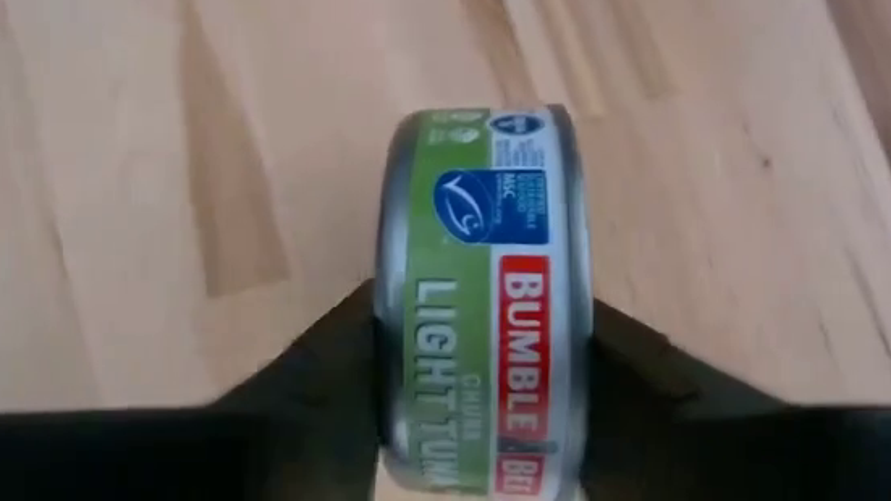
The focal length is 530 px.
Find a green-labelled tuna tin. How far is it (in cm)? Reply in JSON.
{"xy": [492, 299], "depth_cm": 8.0}
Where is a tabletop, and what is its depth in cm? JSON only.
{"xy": [88, 130], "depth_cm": 19.4}
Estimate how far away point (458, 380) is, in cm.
8.0
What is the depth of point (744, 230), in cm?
15.5
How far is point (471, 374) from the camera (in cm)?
8.0
